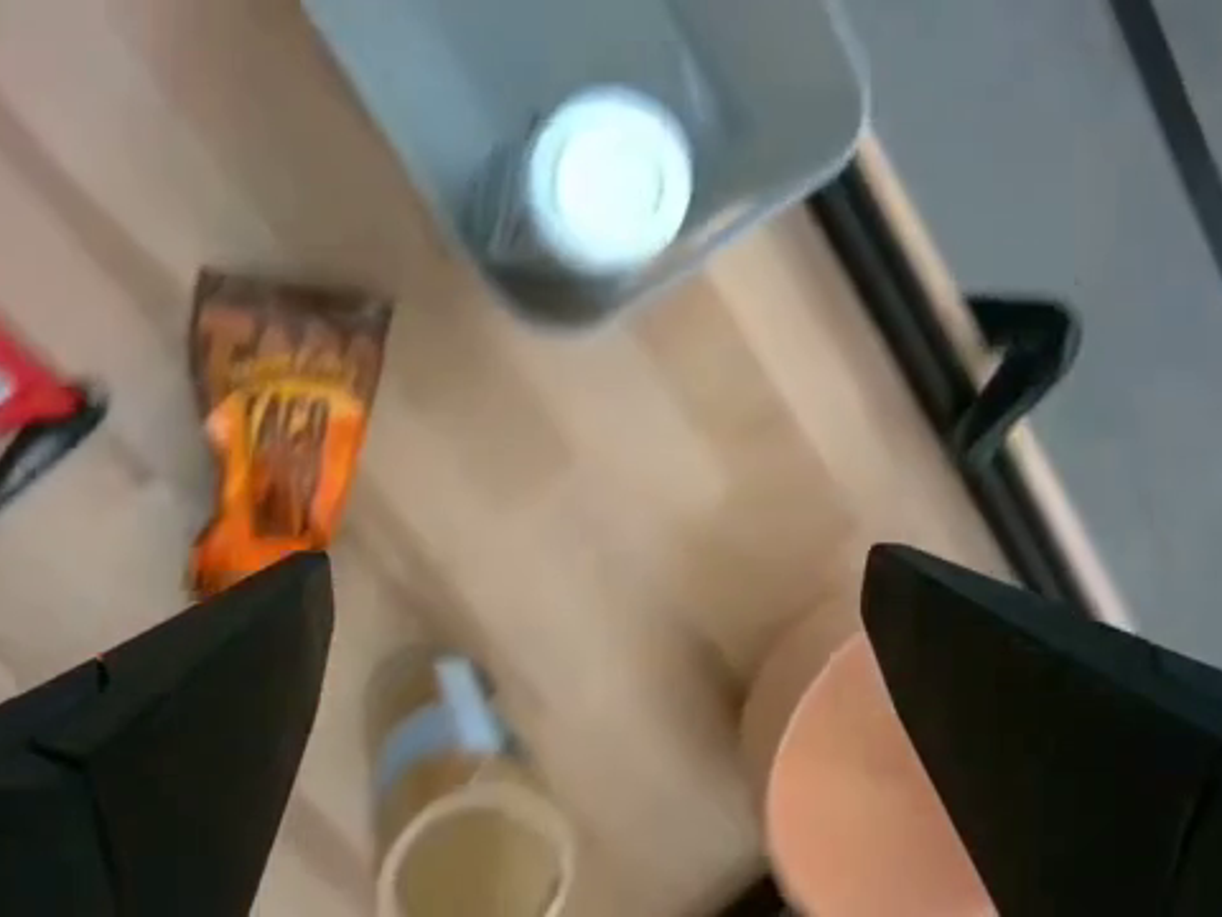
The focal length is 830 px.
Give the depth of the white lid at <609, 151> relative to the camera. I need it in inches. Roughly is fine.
~9in
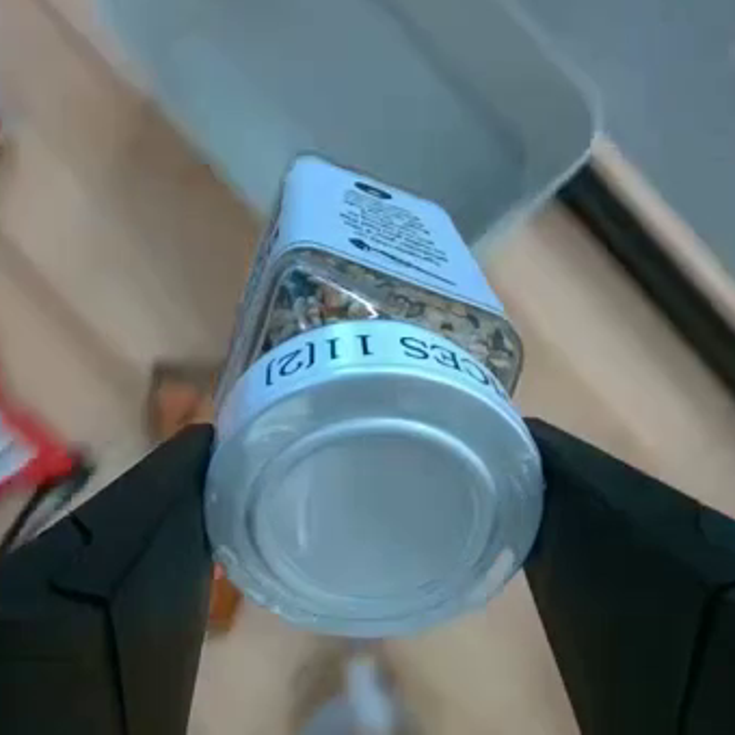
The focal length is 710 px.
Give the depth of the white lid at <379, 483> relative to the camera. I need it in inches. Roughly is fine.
~4in
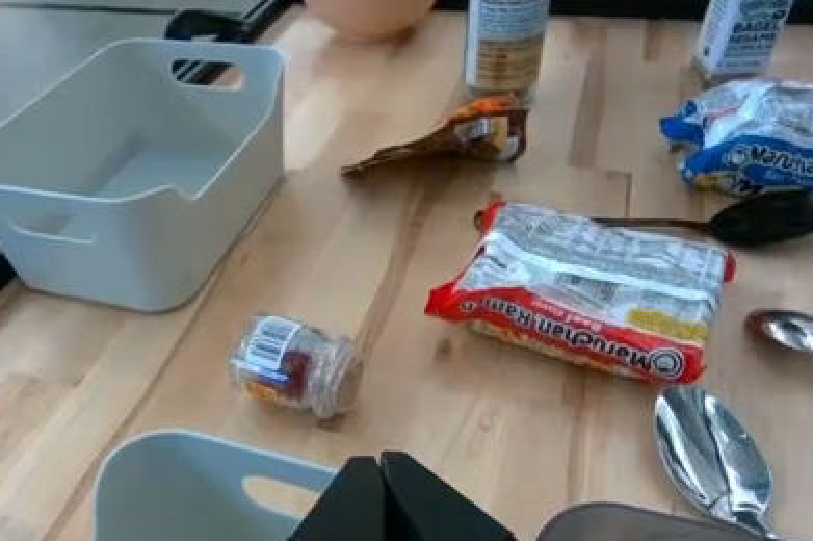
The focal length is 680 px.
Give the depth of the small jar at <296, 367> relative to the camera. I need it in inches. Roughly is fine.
~12in
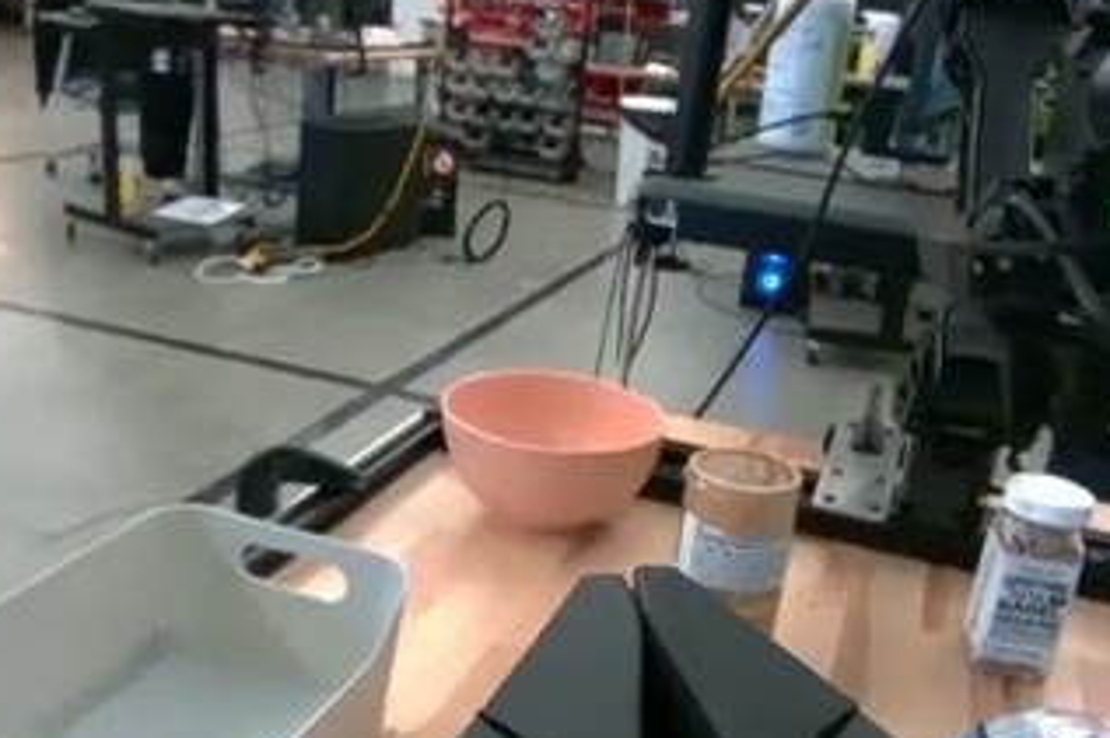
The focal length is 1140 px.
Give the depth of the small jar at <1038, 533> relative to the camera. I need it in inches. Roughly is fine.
~23in
